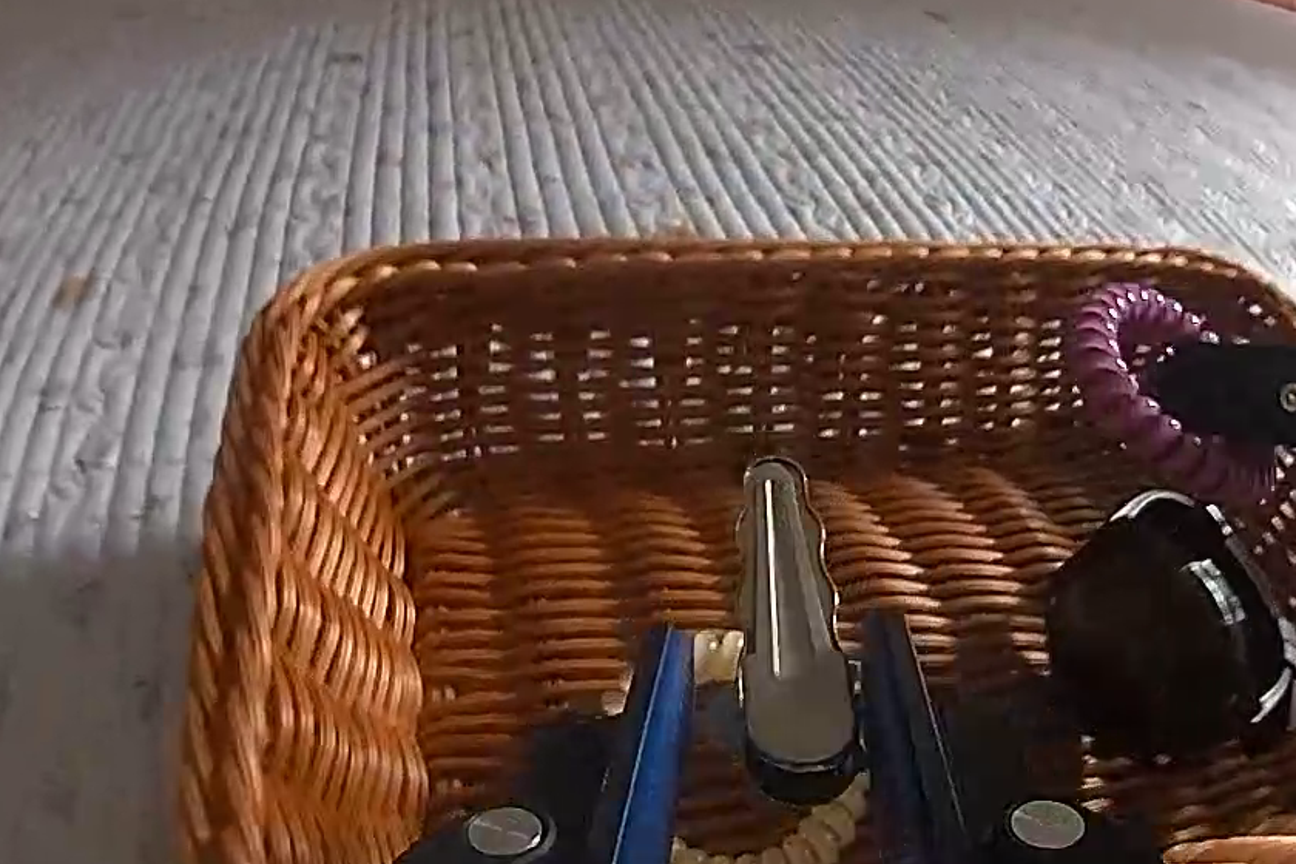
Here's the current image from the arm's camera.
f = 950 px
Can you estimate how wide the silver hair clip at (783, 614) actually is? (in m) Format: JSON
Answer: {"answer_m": 0.013}
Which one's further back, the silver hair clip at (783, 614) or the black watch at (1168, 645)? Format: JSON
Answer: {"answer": "black watch"}
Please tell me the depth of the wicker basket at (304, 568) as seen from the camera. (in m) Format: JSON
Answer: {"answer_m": 0.151}
